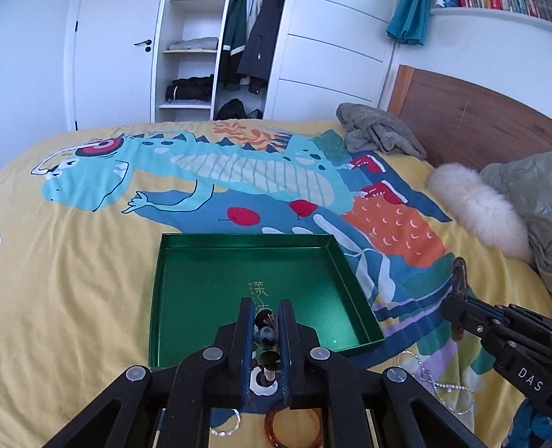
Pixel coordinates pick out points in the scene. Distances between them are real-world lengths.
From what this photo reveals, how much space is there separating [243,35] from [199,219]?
1.38 meters

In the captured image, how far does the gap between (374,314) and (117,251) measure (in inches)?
16.58

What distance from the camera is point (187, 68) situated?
160.1 centimetres

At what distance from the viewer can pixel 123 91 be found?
1.64 metres

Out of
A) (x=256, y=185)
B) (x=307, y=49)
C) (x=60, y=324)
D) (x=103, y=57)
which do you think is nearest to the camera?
(x=60, y=324)

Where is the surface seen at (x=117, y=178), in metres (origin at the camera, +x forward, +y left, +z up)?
(0.540, 0.402, 0.123)

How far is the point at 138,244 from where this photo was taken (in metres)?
0.38

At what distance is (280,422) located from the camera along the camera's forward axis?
0.22m

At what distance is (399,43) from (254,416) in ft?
6.14

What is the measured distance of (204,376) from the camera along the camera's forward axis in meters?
0.06

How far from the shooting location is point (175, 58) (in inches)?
55.56

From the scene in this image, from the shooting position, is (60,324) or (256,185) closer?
(60,324)

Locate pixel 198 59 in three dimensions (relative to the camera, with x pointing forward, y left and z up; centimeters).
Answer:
(156.6, 57.8, 128.9)

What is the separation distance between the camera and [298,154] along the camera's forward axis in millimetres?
834

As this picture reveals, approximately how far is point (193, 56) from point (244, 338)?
2080 mm

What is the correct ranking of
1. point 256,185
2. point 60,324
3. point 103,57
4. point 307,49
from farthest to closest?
point 103,57 → point 307,49 → point 256,185 → point 60,324

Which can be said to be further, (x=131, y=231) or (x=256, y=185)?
(x=256, y=185)

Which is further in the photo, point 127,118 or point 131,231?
point 127,118

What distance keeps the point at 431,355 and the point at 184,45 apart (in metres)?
1.84

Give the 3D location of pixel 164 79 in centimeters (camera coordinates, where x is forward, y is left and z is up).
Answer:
(133.9, 72.4, 97.3)

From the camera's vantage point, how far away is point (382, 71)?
131.0cm

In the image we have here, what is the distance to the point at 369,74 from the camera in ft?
4.36

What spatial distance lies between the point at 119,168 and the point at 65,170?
0.20 metres
